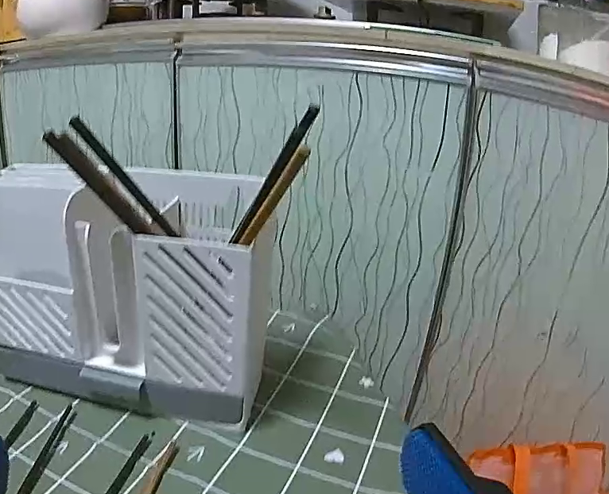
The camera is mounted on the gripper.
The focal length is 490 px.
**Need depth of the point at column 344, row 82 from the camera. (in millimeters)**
659

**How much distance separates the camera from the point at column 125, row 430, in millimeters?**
350

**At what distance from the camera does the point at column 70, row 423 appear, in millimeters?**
344

